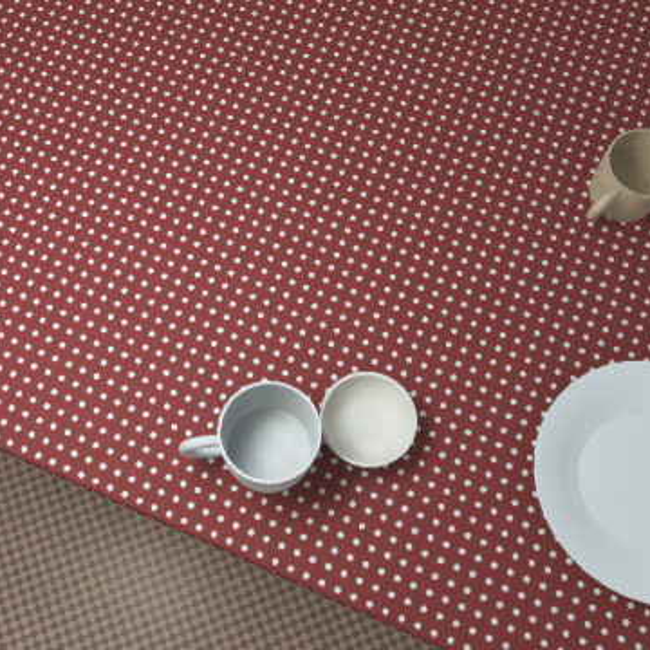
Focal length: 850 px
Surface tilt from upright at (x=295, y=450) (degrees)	90
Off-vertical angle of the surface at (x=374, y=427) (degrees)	90
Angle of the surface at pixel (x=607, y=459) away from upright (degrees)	90
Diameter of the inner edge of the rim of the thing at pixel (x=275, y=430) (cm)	8
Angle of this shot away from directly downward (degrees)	20
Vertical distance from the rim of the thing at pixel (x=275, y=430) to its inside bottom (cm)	7
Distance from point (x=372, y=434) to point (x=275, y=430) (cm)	9
